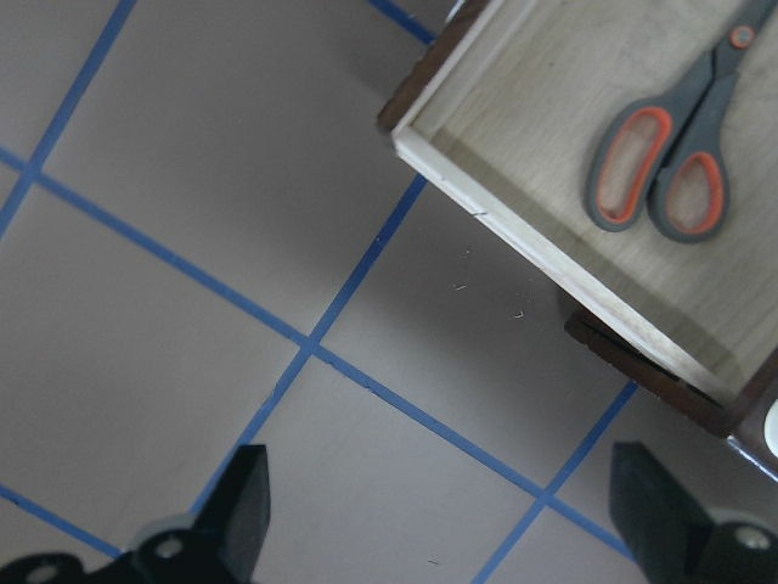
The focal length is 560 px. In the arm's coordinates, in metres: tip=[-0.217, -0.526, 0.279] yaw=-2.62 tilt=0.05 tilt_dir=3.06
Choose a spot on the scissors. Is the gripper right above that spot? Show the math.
Scissors: at (658, 155)
Where the gripper would land: (395, 320)
Gap right in the image ≈ 0.135 m
Gap up in the image ≈ 0.111 m
Image right, in the arm's axes = (cos(yaw), sin(yaw)) = (cos(-2.62), sin(-2.62)) = (-0.867, -0.498)
Image up, in the arm's axes = (-sin(yaw), cos(yaw)) = (0.498, -0.867)
Move = gap right × image right + gap up × image up = 0.135 × (-0.867, -0.498) + 0.111 × (0.498, -0.867) = (-0.062, -0.163) m
Goal = tip + move = (-0.217, -0.526) + (-0.062, -0.163) = (-0.279, -0.689) m
Distance to move = √((-0.062)² + (-0.163)²) = 0.174 m
Lined up (within 0.02 m)? 0.174 ≥ 0.02, so no
